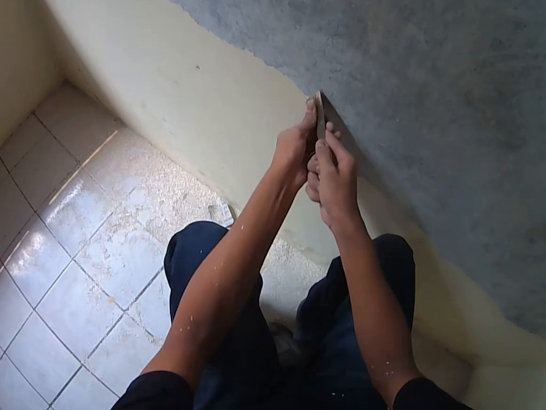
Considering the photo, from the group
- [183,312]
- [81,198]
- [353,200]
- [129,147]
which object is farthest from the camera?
[129,147]

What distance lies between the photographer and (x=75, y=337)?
2.743 feet

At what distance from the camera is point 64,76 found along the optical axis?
3.652 ft

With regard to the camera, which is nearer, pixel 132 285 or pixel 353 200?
pixel 353 200

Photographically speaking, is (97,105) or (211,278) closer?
(211,278)

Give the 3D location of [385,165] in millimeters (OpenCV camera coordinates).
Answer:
(202, -68, 490)

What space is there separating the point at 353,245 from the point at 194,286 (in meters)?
0.226

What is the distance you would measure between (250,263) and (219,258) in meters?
0.047

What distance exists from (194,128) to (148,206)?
44.6 centimetres

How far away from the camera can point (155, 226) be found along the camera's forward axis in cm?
105.2

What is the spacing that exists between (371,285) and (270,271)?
2.334ft

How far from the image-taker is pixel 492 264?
0.503 m

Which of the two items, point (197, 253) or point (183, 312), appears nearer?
point (183, 312)

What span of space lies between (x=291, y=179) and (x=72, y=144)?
1.178 meters

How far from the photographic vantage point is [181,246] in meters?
0.450

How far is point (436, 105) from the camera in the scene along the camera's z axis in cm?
33.3

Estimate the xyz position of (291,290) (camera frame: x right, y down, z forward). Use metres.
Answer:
(0.072, 0.321, 1.058)

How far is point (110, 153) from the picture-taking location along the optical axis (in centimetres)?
111.0

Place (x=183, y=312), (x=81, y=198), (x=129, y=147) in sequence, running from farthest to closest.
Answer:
(x=129, y=147), (x=81, y=198), (x=183, y=312)

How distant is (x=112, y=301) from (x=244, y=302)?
2.589 feet

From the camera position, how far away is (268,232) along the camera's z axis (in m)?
0.417

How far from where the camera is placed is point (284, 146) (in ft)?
1.463

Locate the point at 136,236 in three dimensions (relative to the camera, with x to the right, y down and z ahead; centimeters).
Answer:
(-51.8, 12.7, 102.5)
